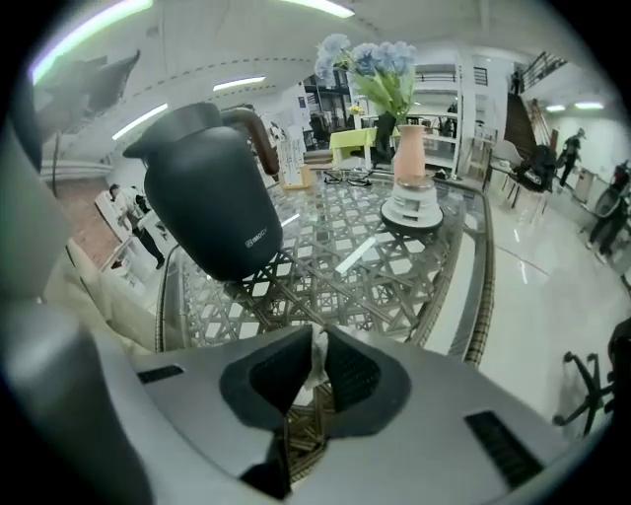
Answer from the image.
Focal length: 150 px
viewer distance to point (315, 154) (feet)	14
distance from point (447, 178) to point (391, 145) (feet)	3
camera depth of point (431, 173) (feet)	6
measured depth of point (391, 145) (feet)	5
